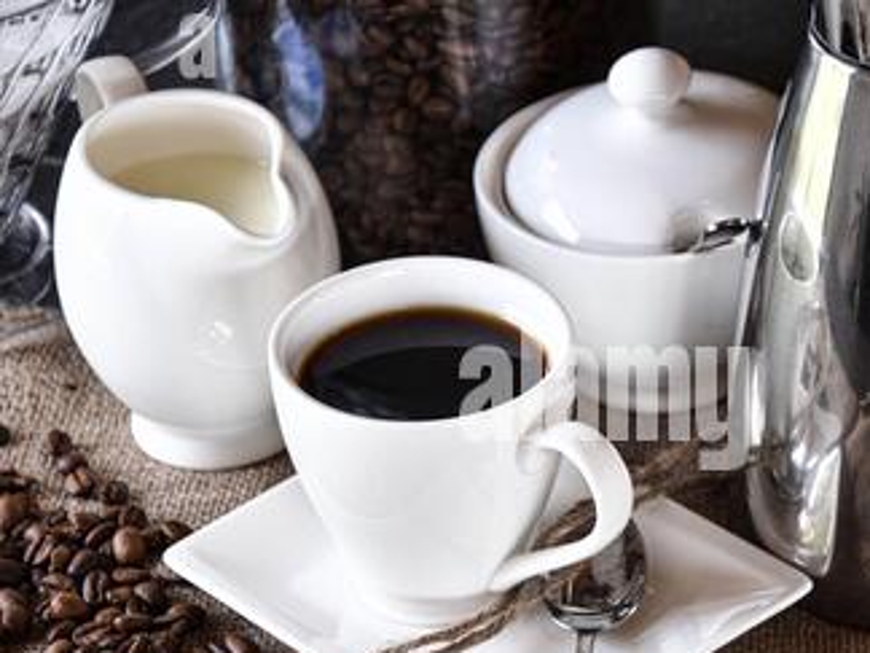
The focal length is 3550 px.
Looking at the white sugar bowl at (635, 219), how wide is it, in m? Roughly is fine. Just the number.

0.10

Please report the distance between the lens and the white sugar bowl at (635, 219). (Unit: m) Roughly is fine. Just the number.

1.03

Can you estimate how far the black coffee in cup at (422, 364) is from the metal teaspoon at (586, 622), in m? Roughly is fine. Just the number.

0.08

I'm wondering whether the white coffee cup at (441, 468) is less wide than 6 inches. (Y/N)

Y

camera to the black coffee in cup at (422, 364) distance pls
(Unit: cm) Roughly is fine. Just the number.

98

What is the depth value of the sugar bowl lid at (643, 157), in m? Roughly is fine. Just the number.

1.04

